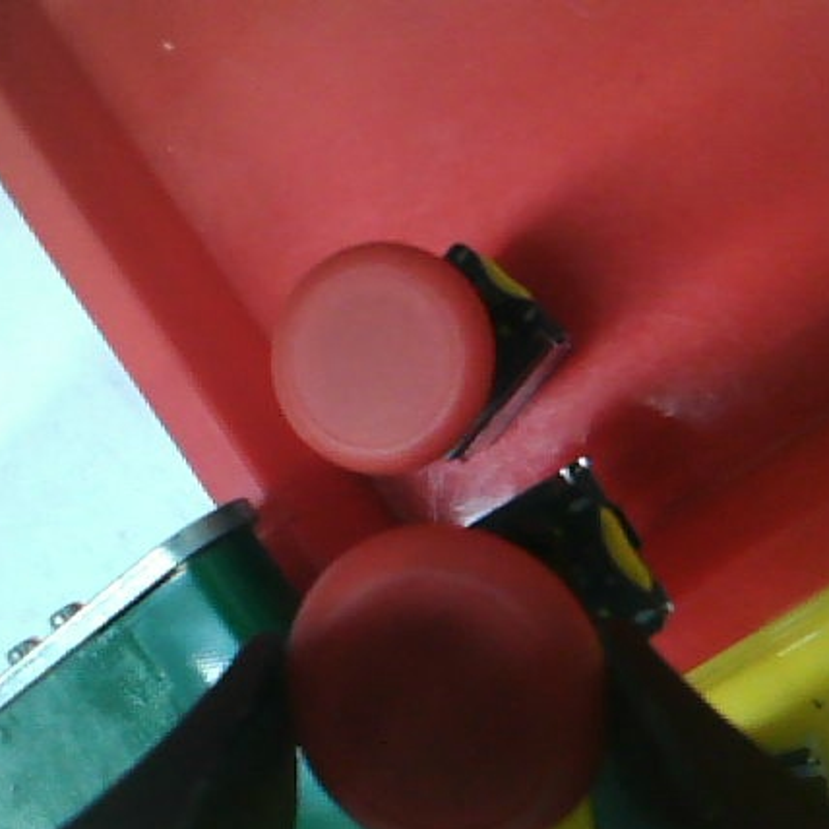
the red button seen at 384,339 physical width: 38 mm
